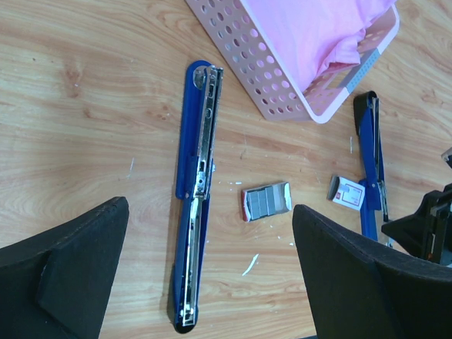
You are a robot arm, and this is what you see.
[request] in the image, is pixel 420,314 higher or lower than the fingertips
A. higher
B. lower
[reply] B. lower
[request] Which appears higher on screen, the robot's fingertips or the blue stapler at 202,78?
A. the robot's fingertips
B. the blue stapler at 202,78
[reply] B. the blue stapler at 202,78
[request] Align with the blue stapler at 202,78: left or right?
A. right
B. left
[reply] B. left
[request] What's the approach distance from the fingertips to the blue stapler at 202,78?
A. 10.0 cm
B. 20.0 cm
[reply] B. 20.0 cm
